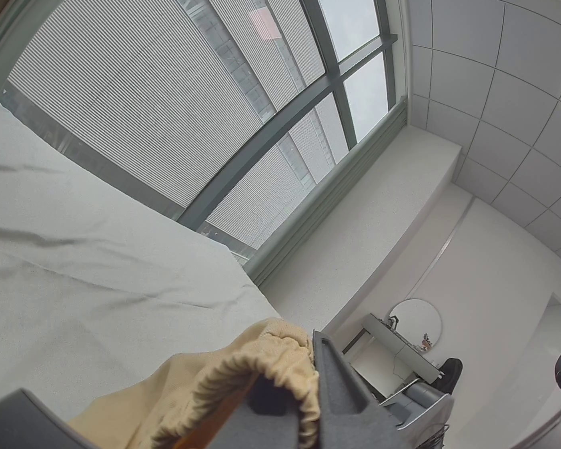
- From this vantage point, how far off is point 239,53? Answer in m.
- roughly 1.023 m
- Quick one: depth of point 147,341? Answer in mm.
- roughly 413 mm
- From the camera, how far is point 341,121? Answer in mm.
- roughly 1800 mm
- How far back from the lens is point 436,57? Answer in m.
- roughly 1.266 m
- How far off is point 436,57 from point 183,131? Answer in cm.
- roughly 225.6 cm
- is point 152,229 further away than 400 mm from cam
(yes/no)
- yes
